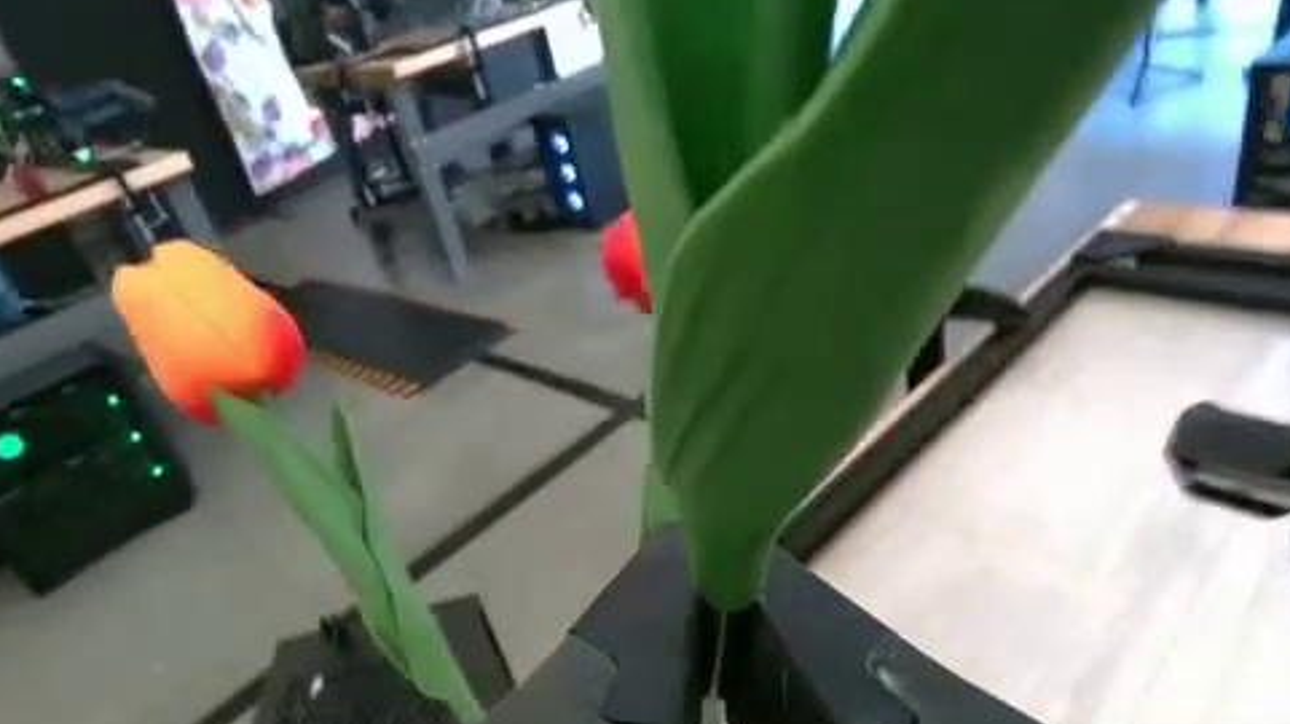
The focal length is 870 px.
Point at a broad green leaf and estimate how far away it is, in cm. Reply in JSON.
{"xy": [824, 253], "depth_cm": 6.7}
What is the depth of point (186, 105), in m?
4.24
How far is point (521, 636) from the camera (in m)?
1.82
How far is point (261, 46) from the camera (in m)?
4.36
